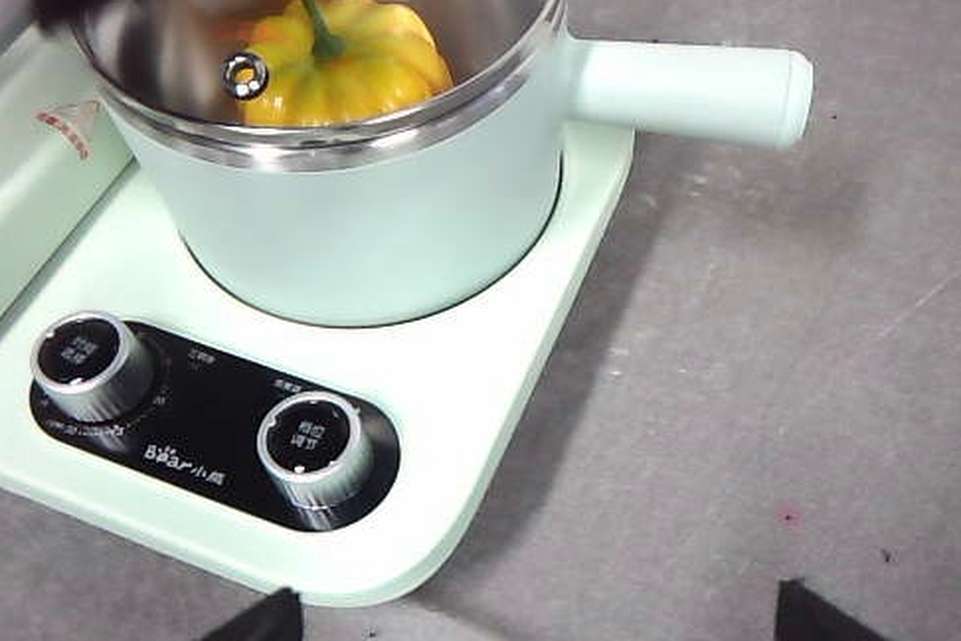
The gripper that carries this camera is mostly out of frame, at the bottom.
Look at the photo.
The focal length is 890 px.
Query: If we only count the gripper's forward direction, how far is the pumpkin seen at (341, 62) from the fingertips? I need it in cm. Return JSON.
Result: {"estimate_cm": 23.5}
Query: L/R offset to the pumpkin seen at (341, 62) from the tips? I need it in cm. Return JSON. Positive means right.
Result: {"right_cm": -6.9}
